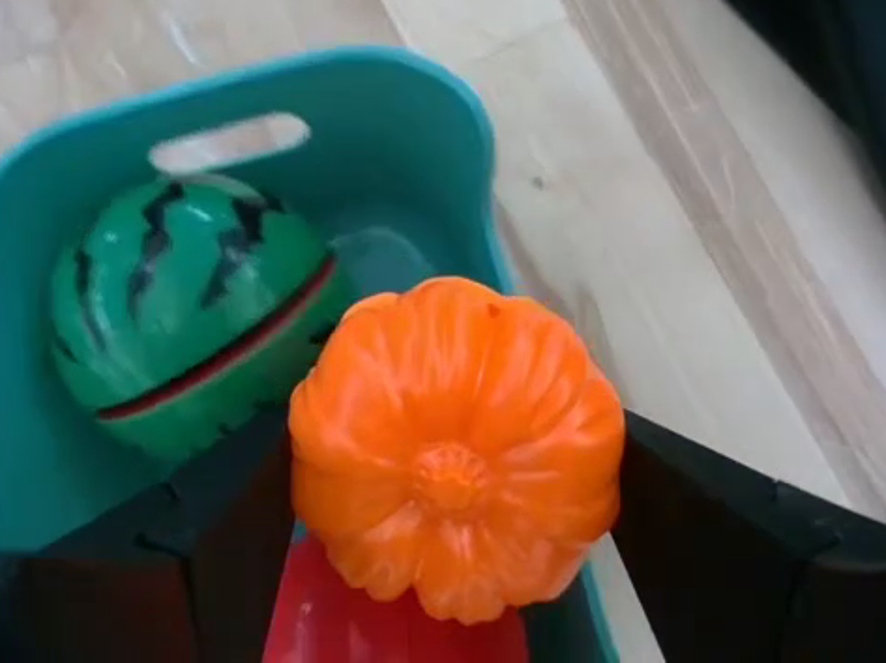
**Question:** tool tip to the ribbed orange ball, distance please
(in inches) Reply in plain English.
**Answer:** Looks like 1.0 inches.

